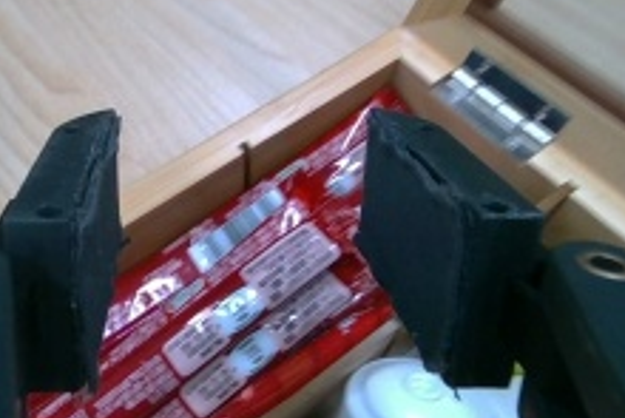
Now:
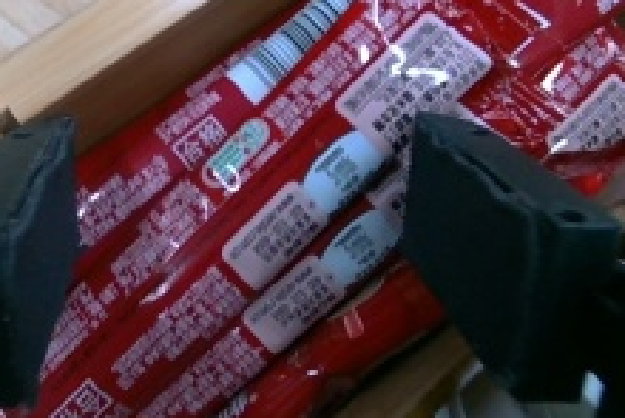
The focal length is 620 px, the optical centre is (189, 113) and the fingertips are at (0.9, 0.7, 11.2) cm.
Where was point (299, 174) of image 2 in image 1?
[212, 305]
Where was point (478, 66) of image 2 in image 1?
[328, 254]
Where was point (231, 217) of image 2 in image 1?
[171, 327]
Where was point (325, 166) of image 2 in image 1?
[229, 304]
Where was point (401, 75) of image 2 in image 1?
[281, 257]
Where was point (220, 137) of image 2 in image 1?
[179, 288]
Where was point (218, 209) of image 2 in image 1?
[167, 323]
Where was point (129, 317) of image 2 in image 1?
[109, 377]
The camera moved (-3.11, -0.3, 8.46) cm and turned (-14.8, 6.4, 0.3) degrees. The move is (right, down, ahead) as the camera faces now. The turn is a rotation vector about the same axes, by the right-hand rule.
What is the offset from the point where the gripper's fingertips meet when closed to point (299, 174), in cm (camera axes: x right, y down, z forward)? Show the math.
In image 1: (212, 305)
Lens distortion: small
Without the rotation = (212, 305) rotated by (14.8, -6.4, -0.3) degrees = (143, 139)
Shift in x = 143 − 299 = -156 px
Pixels from centre = 143 − 189 = -46 px
Depth = (focal length × move right − pixels from centre × move ahead) / shift = (620 × (-3.11) − (-46) × 8.46) / (-156) = (-1928.2 − (-389.16)) / (-156) = -1539.04 / (-156) = 9.9 cm
Right of the camera = (x − centre x) × depth / focal length = (299 − 189) × 9.9 / 620 = 1.8 cm
Down from the camera = (y − centre y) × depth / focal length = (174 − 113) × 9.9 / 620 = 1.0 cm
Offset = (right, down, depth) − fingertips = (1.8, 1.0, 9.9) − (0.9, 0.7, 11.2) = (0.9, 0.3, -1.3) cm
Between the fingers? yes
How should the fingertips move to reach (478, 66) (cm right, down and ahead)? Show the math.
In image 1: (328, 254)
Lens distortion: small
Without the rotation = (328, 254) rotated by (14.8, -6.4, -0.3) degrees = (254, 90)
Shift in x = 254 − 478 = -224 px
Pixels from centre = 254 − 189 = 65 px
Depth = (focal length × move right − pixels from centre × move ahead) / shift = (620 × (-3.11) − 65 × 8.46) / (-224) = (-1928.2 − 549.9) / (-224) = -2478.1 / (-224) = 11.1 cm
Right of the camera = (x − centre x) × depth / focal length = (478 − 189) × 11.1 / 620 = 5.2 cm
Down from the camera = (y − centre y) × depth / focal length = (66 − 113) × 11.1 / 620 = -0.8 cm
Offset = (right, down, depth) − fingertips = (5.2, -0.8, 11.1) − (0.9, 0.7, 11.2) = (4.3, -1.5, -0.1) cm
Between the fingers? maybe
